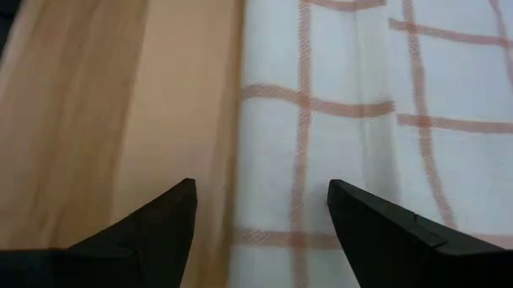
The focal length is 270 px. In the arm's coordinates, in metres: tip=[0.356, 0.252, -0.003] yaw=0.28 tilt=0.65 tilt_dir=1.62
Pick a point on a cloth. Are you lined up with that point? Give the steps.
Cloth: at (327, 120)
Going straight down, the gripper lands at: (267, 192)
Error right in the picture ≈ 0.029 m
Error up in the picture ≈ 0.033 m
Picture right, in the arm's axes = (cos(yaw), sin(yaw)) = (cos(0.28), sin(0.28)) = (0.961, 0.276)
Picture up, in the arm's axes = (-sin(yaw), cos(yaw)) = (-0.276, 0.961)
Move = error right × picture right + error up × picture up = 0.029 × (0.961, 0.276) + 0.033 × (-0.276, 0.961) = (0.019, 0.040) m
Goal = tip + move = (0.356, 0.252) + (0.019, 0.040) = (0.375, 0.292) m
Length of the move = √(0.019² + 0.040²) = 0.044 m
Lined up (within 0.02 m)? 0.044 ≥ 0.02, so no
